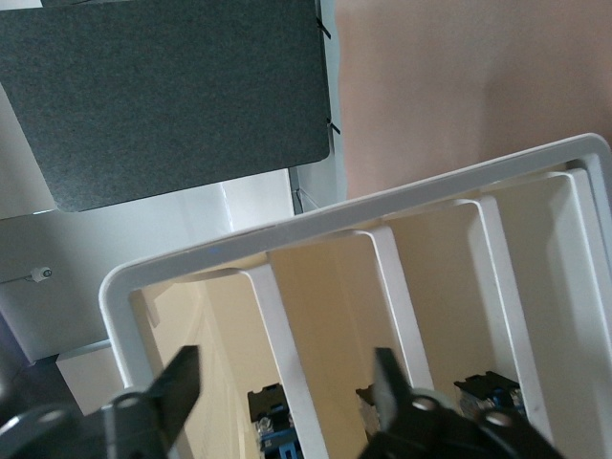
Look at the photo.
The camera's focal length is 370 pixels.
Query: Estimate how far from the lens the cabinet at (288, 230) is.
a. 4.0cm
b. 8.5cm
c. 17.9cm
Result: c
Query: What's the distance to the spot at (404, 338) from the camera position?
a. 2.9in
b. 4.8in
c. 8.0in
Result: c
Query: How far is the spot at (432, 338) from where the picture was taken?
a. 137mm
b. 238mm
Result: b
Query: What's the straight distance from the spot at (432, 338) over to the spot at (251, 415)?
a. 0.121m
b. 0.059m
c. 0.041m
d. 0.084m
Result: a
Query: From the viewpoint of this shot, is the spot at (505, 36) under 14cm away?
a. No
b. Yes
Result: a
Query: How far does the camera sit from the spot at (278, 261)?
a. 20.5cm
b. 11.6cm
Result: a
